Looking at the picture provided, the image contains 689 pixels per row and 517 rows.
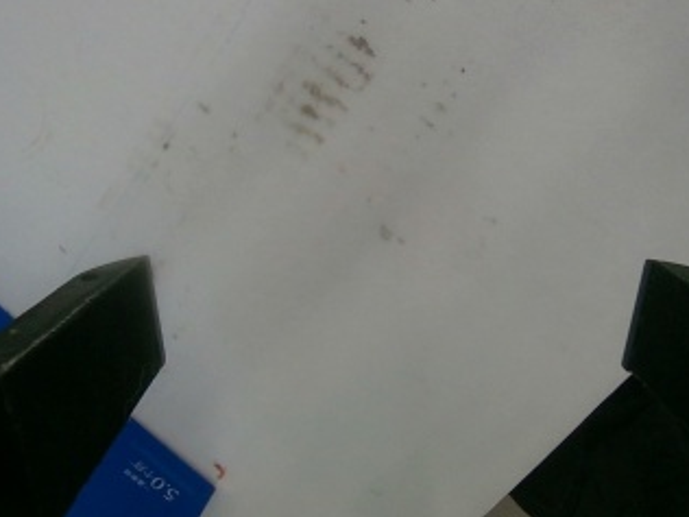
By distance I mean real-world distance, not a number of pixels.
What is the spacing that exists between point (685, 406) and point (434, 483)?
0.806 ft

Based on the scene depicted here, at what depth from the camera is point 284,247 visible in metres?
0.278

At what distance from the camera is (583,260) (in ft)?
0.868

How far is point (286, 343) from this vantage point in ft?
0.944

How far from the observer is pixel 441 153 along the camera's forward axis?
0.262 meters

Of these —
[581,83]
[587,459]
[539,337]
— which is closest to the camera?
[581,83]

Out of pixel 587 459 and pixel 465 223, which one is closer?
pixel 465 223

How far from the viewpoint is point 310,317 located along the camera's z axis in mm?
284

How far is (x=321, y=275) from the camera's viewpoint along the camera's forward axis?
27.9 cm

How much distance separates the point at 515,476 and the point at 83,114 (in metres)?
0.339

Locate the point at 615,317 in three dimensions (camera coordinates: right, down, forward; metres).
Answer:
(0.155, 0.034, 0.269)

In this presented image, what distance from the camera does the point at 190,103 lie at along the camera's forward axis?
269 mm

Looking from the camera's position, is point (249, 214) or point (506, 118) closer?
point (506, 118)

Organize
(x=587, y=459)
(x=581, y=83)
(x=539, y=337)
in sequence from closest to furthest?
(x=581, y=83)
(x=539, y=337)
(x=587, y=459)

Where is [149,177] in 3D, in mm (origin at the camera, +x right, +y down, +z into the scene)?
(-115, -48, 278)

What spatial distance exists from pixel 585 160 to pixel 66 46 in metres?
0.300

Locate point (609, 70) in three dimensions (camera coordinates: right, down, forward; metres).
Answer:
(0.140, -0.099, 0.248)

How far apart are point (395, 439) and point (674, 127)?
0.773 feet

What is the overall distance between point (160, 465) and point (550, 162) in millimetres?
289

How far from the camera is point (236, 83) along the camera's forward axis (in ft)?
0.871

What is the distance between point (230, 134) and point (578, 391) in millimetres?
253

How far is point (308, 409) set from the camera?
0.294 meters

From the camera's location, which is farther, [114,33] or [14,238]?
[14,238]
